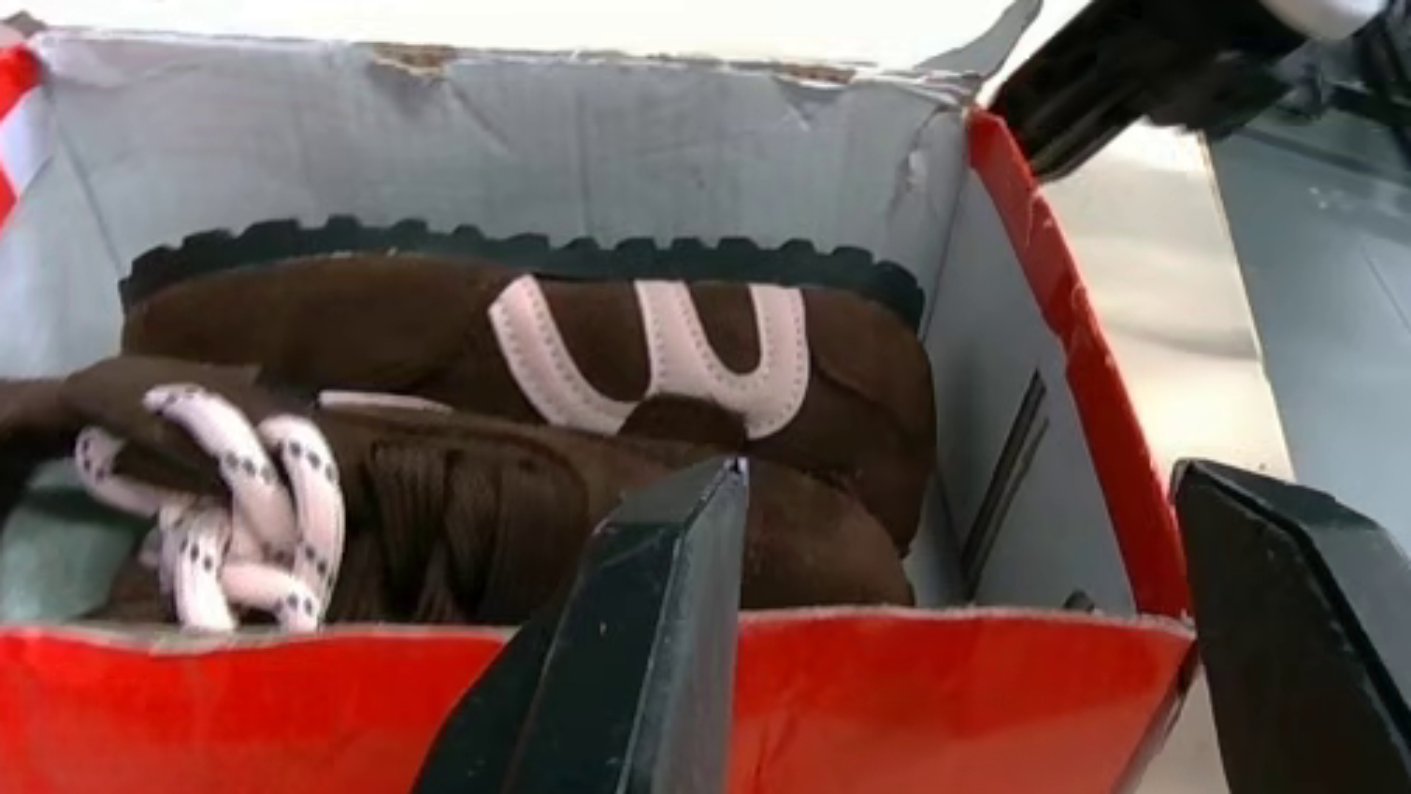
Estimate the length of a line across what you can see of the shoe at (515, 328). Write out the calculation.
True size ≈ 13.0 cm
Edges: (262, 264), (931, 434)
Size in pixels = sqrt((931 - 262)^2 + (434 - 264)^2) = 690 px
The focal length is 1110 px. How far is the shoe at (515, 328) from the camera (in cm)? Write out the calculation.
Depth = focal length * true size / size in pixels = 1110 * 13.0 / 690 = 20.9 cm
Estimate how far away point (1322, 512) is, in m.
0.08
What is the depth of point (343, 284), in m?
0.20
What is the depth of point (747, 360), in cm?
20.6
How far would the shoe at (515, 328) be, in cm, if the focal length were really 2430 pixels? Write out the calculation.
Depth = focal length * true size / size in pixels = 2430 * 13.0 / 690 = 45.8 cm
